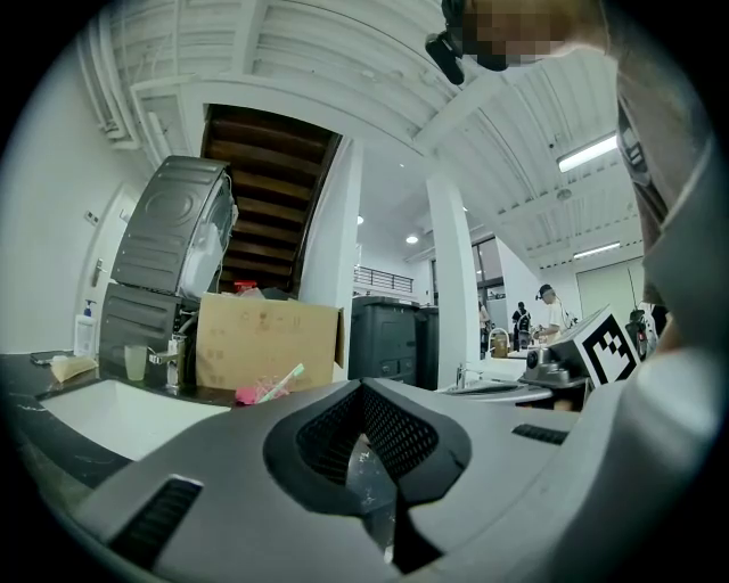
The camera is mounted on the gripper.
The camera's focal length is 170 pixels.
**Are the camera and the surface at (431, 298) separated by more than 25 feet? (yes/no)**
no

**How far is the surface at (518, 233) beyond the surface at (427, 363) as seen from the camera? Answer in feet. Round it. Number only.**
3

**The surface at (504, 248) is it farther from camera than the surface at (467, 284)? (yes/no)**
yes

